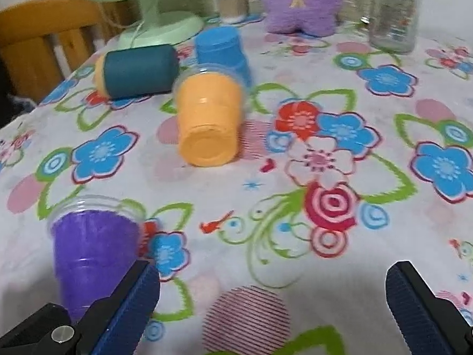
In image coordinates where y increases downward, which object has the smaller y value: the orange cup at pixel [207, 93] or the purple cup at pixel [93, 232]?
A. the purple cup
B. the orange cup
B
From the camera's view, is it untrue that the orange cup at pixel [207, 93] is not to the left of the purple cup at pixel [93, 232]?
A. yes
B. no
B
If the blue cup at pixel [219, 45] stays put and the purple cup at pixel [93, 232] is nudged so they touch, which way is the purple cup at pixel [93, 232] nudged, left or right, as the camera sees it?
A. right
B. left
A
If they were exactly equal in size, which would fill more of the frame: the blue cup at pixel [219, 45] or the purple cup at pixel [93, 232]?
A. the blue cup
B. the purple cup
B
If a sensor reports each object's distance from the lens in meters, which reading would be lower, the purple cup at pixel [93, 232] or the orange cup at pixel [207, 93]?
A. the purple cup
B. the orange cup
A
